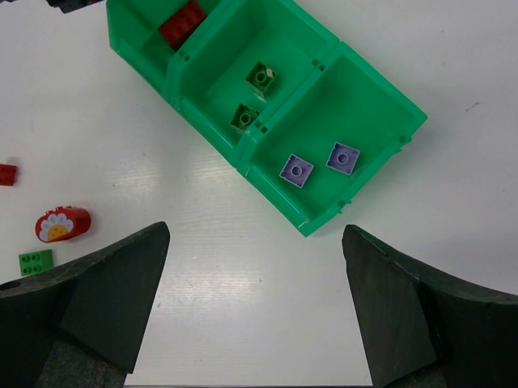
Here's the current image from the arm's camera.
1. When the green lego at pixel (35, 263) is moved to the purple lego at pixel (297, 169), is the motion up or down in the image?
up
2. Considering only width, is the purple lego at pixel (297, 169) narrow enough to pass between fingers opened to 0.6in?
no
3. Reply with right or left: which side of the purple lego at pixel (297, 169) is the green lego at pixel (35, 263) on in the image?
left
